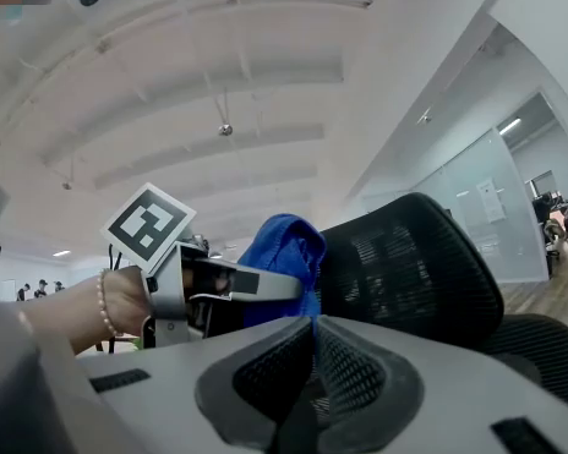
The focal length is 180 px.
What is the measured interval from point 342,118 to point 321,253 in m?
3.121

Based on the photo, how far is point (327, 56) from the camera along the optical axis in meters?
1.980

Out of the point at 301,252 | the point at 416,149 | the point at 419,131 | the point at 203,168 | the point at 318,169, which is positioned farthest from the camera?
the point at 318,169

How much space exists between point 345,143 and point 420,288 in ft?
10.028

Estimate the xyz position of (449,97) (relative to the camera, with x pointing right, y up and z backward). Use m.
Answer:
(2.550, 2.130, -1.867)

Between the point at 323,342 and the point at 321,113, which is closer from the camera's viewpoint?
the point at 323,342

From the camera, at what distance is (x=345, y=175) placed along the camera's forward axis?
2977 millimetres

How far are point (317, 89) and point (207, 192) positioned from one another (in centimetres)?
351.3

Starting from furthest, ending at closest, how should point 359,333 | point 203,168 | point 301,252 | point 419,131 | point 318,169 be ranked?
point 318,169, point 203,168, point 419,131, point 301,252, point 359,333

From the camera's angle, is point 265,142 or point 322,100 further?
point 265,142

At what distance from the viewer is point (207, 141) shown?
11.138 ft

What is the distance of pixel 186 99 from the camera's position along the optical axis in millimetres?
2352

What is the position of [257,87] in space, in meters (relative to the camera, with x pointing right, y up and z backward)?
(-0.431, 1.956, -2.283)

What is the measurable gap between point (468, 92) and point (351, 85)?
1896mm

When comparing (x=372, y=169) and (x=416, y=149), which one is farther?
(x=416, y=149)

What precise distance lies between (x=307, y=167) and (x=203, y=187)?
2661mm

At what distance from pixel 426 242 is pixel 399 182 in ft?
15.199

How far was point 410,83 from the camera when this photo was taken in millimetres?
1069

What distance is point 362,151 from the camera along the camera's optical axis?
2206 millimetres

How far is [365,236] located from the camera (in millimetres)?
204

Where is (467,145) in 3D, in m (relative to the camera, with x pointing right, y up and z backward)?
(2.940, 1.390, -2.004)

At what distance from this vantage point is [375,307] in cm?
16.8

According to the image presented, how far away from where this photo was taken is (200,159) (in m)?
3.698
